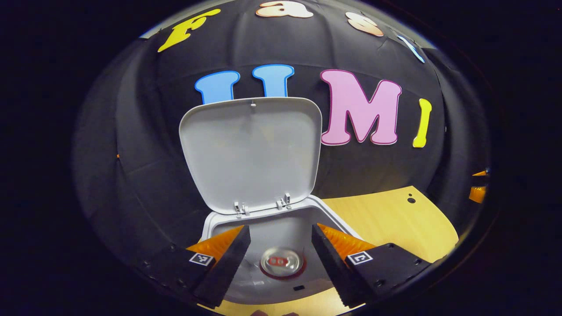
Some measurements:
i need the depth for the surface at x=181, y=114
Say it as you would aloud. sixteen inches
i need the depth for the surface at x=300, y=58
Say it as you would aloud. thirteen inches
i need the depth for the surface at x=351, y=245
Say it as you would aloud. three inches
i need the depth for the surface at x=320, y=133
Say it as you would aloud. eight inches
